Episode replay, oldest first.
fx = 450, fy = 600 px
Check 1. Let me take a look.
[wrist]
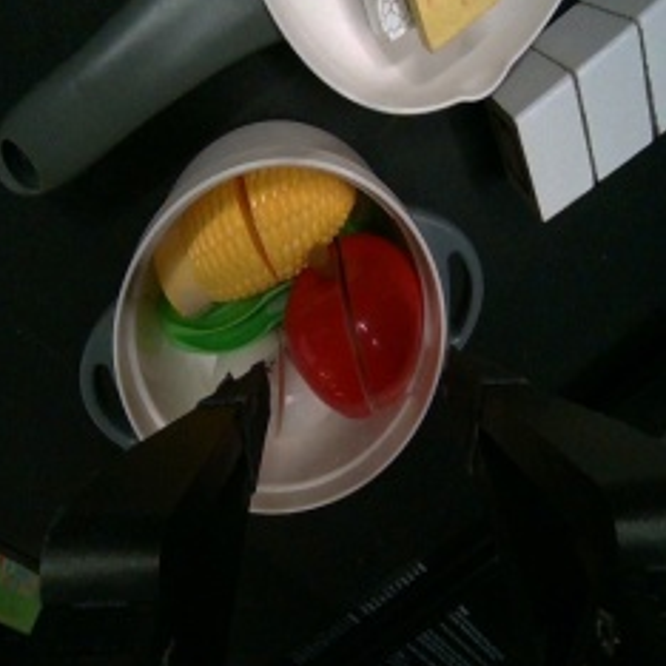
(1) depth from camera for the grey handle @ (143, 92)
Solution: It's roughly 5.8 inches from the lens.
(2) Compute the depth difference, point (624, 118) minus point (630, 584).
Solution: About 3.8 inches.
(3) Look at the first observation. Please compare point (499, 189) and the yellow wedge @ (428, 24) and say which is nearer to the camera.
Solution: Should be the yellow wedge @ (428, 24).
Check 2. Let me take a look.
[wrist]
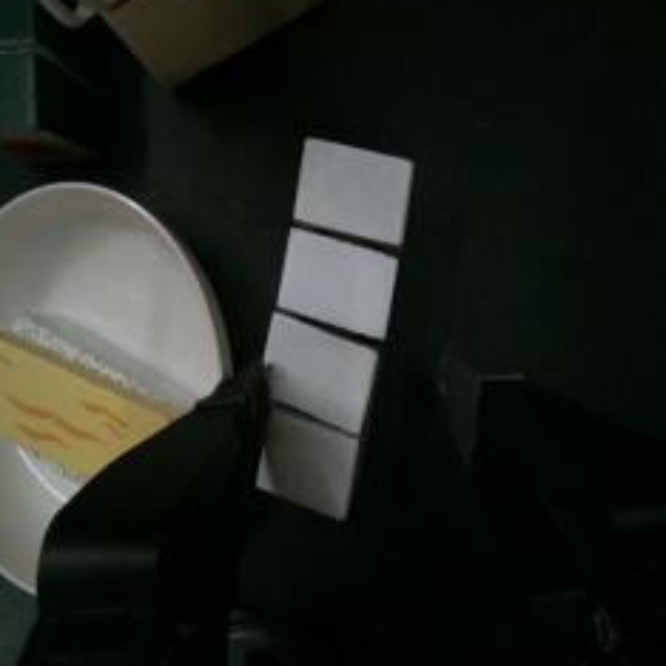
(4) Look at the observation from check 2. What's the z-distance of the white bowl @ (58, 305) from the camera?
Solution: Around 6.9 inches.
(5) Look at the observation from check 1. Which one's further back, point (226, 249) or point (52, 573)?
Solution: Point (226, 249), by depth.
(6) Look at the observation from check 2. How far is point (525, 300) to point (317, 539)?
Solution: About 4.3 inches, straight-line.
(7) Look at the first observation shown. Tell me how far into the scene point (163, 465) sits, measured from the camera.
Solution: The depth is 3.4 inches.
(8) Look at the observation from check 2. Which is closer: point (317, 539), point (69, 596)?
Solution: Point (69, 596), it seems.
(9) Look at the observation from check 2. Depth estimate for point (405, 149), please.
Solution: It's about 7.0 inches away.
